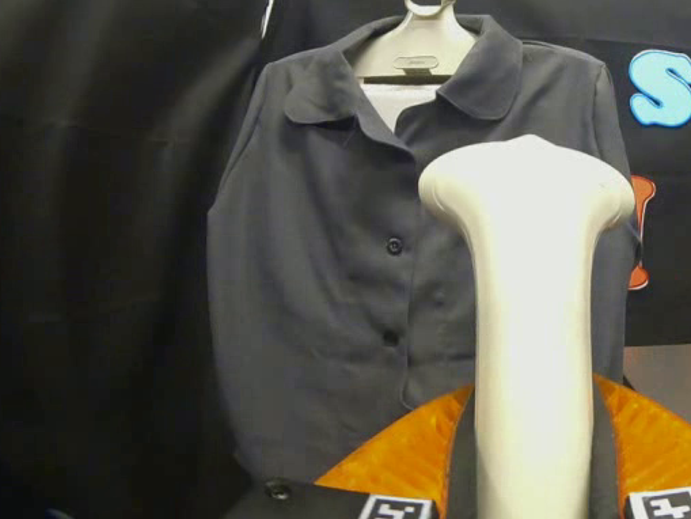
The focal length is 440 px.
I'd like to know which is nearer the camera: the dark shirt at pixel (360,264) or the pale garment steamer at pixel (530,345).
pale garment steamer

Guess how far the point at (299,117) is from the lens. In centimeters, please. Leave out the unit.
46.7

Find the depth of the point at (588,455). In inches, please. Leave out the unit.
3.6

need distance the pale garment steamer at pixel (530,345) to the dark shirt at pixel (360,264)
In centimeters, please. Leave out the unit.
32.3

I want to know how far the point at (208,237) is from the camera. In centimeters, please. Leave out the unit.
47.5

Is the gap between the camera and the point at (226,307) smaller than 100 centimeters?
yes

